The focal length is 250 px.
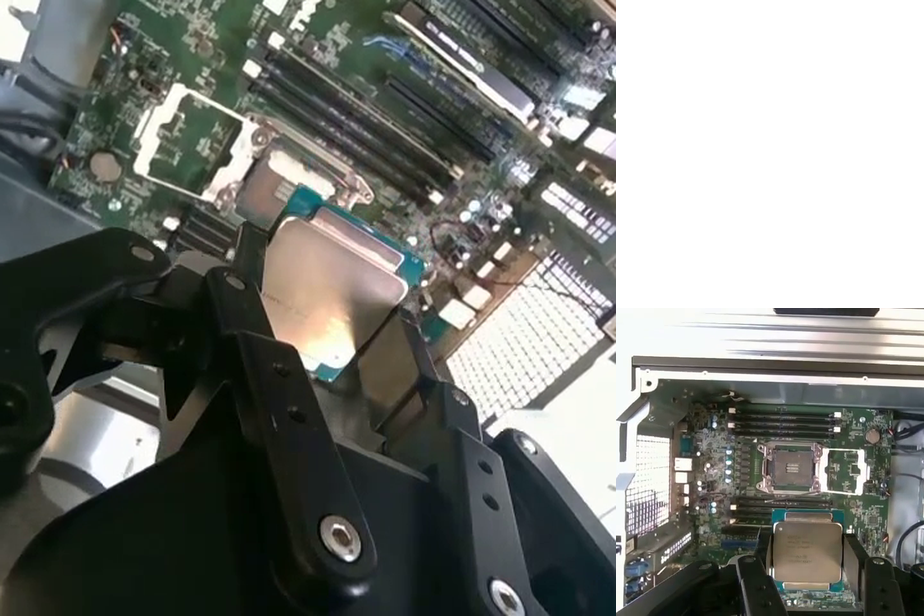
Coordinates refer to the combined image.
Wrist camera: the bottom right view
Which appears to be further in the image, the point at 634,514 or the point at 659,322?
the point at 634,514

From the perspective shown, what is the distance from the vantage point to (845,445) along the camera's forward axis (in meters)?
0.36

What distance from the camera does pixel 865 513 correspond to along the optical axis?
365mm

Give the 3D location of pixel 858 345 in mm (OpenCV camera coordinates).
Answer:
(77, -101, 216)

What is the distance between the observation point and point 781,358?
0.718 feet

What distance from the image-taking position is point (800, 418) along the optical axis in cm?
36.5

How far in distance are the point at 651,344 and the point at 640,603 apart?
0.21 metres

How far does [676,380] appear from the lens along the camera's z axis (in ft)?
0.76

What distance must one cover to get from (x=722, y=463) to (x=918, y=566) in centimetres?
30.4

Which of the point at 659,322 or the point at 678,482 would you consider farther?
the point at 678,482

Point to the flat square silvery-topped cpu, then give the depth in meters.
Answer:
(807,550), 0.155 meters

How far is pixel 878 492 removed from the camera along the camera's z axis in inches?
14.25

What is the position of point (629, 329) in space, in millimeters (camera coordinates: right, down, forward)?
(-121, -114, 227)

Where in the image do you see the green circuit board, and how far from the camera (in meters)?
(864, 514), 0.365 meters

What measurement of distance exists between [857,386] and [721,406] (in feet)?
0.70

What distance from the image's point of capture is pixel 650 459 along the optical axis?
0.30 metres

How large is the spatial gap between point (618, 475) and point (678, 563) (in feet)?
0.49

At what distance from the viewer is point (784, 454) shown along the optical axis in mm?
368
